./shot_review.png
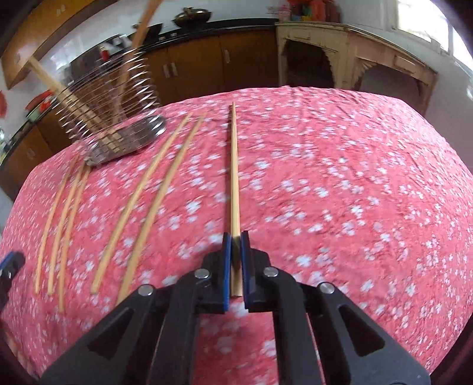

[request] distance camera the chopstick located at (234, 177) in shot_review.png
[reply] 164 millimetres
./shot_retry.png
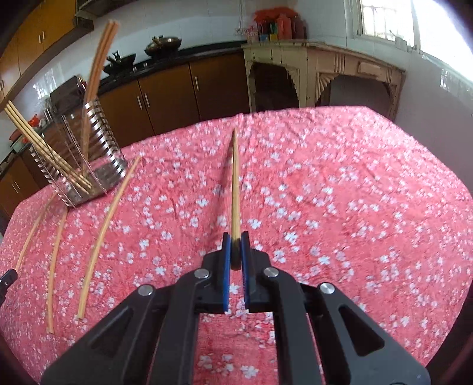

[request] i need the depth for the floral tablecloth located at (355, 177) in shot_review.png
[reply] 154 millimetres
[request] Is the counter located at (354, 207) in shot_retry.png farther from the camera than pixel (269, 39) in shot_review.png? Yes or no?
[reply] no
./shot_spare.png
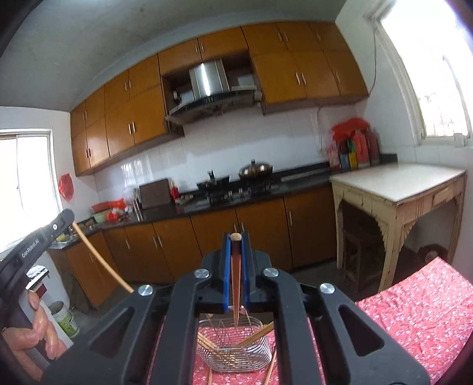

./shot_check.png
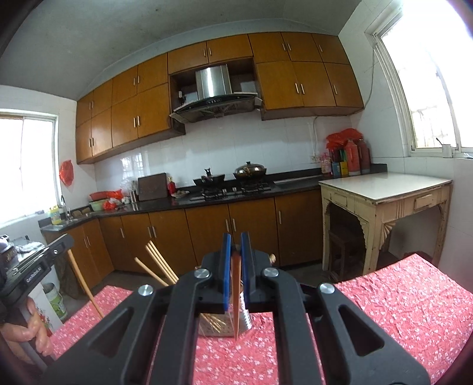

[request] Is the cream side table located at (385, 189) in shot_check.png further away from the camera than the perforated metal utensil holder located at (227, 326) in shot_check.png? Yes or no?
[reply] yes
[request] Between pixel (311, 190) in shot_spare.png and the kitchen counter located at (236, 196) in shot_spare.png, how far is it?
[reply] 596 millimetres
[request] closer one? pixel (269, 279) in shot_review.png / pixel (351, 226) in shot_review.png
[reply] pixel (269, 279) in shot_review.png
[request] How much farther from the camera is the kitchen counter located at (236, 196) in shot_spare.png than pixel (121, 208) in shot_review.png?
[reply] 1338 millimetres
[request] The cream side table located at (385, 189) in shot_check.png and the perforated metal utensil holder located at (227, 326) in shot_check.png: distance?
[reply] 896 millimetres
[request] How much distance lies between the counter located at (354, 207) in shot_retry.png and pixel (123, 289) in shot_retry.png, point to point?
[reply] 245 millimetres
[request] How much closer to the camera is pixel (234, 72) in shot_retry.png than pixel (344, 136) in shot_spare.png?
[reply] 411 millimetres
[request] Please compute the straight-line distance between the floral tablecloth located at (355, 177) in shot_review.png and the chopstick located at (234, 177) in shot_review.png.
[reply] 121 millimetres
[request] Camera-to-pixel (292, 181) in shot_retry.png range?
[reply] 206 millimetres
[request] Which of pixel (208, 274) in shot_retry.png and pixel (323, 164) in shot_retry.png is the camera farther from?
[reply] pixel (323, 164) in shot_retry.png
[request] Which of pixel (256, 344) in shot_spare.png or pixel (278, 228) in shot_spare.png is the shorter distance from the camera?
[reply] pixel (256, 344) in shot_spare.png
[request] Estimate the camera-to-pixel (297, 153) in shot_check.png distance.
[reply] 1889 millimetres
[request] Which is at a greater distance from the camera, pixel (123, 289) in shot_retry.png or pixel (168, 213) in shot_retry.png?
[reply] pixel (168, 213) in shot_retry.png
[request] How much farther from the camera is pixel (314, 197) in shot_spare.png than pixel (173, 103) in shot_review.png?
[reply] 992 millimetres
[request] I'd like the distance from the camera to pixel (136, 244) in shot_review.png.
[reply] 131 millimetres
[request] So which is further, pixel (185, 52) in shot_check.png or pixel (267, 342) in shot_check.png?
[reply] pixel (185, 52) in shot_check.png
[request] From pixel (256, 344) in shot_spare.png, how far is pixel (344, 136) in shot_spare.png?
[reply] 1836 millimetres
